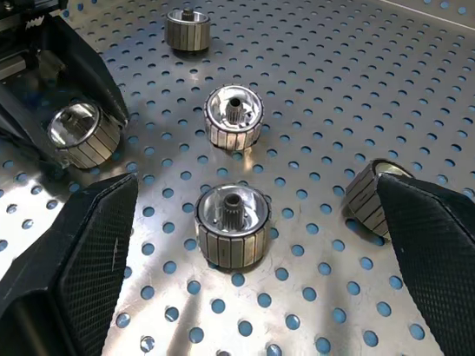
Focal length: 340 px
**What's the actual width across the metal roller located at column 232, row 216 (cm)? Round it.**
3

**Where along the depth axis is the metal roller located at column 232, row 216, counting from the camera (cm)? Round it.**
16

